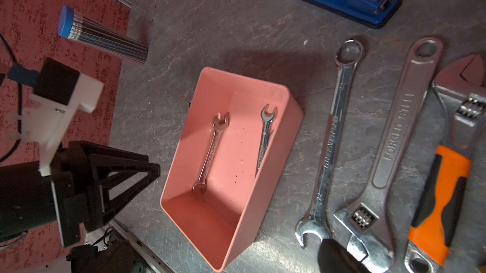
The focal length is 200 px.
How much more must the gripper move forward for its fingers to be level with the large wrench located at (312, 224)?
approximately 12.9 centimeters
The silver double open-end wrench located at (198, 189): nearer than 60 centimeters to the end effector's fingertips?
yep
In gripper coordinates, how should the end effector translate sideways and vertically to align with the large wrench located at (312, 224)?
right 11.8 centimeters, down 12.6 centimeters
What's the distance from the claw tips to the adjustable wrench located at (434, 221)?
approximately 22.6 centimeters
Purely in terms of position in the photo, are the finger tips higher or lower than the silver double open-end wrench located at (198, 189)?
lower
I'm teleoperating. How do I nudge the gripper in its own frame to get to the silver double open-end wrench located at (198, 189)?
left 4.7 centimeters, down 17.1 centimeters, forward 24.6 centimeters
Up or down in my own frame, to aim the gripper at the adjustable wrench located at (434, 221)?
down
